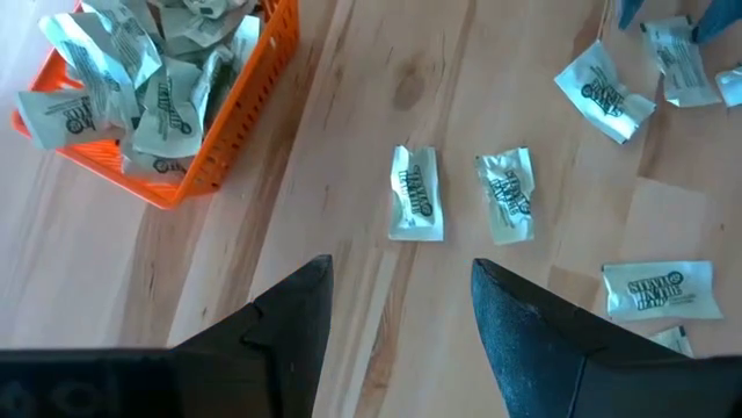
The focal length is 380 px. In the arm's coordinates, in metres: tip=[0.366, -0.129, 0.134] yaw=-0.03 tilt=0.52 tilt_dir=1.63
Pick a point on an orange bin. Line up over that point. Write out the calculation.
Orange bin: pixel (96, 156)
Where the gripper would land: (401, 276)
Error right in the image ≈ -0.174 m
Error up in the image ≈ 0.068 m
Image right, in the arm's axes = (cos(yaw), sin(yaw)) = (cos(-0.03), sin(-0.03)) = (1.000, -0.030)
Image up, in the arm's axes = (-sin(yaw), cos(yaw)) = (0.030, 1.000)
Move = error right · image right + error up · image up = -0.174 · (1.000, -0.030) + 0.068 · (0.030, 1.000) = (-0.172, 0.073) m
New position = tip + move = (0.366, -0.129) + (-0.172, 0.073) = (0.194, -0.056) m
Distance to move = √((-0.172)² + 0.073²) = 0.187 m
Lined up already (within 0.02 m)? 0.187 ≥ 0.02, so no
